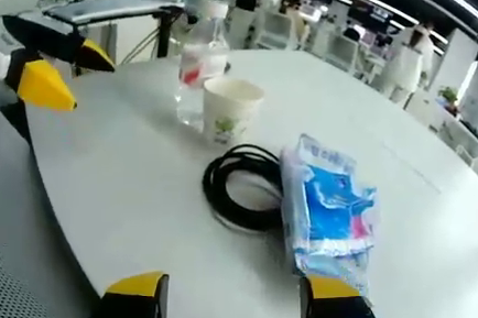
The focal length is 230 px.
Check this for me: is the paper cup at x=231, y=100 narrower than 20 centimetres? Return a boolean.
true
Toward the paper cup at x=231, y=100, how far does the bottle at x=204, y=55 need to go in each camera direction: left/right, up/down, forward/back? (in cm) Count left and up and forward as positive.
(-3.3, -6.3, -1.1)
